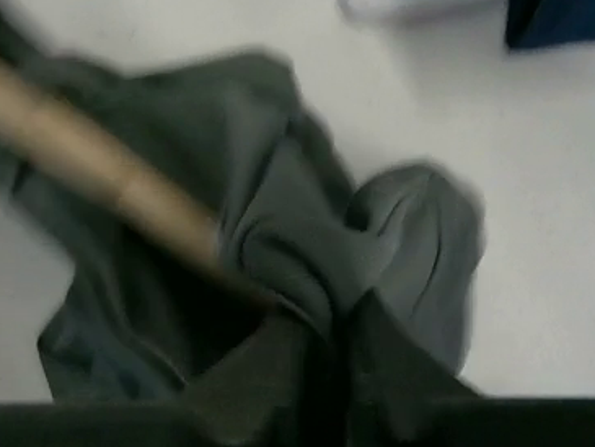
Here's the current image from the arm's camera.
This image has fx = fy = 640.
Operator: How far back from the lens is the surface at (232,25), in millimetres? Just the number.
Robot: 429
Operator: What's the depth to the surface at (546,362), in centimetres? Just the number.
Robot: 39.6
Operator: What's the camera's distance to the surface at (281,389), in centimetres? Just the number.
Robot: 8.7
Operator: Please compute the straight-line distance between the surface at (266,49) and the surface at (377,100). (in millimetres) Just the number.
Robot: 82
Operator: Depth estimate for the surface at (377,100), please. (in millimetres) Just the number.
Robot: 422
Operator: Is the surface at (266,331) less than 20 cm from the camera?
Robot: Yes.
